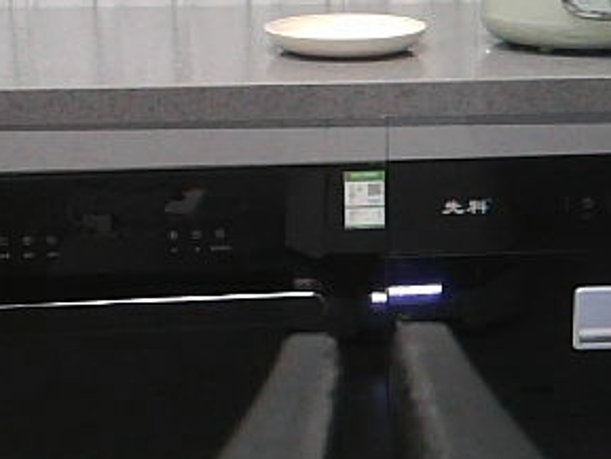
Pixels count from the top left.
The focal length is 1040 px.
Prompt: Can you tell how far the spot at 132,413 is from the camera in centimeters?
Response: 119.6 cm

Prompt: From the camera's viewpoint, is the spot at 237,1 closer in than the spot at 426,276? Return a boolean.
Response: false

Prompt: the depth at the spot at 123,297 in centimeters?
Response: 115.5 cm

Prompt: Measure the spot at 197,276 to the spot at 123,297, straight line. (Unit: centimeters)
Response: 8.1 cm

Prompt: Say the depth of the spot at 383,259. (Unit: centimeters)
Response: 115.8 cm

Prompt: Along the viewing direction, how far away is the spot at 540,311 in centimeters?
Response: 118.5 cm

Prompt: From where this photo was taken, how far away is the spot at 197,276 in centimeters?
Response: 115.8 cm

